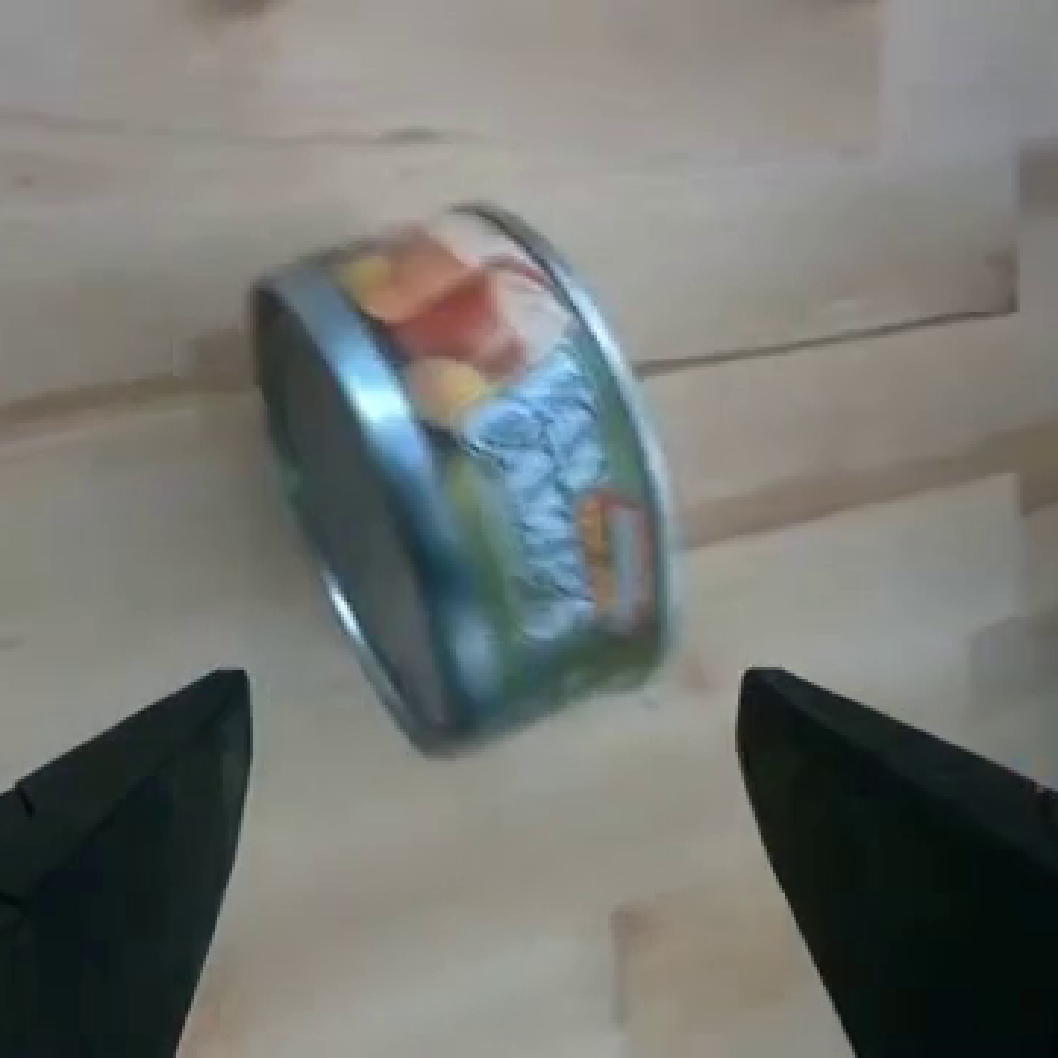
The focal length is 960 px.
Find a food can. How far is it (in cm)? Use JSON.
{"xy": [468, 474], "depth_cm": 11.8}
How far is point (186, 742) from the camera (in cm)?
8.4
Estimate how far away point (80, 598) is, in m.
0.184
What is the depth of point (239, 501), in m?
0.192
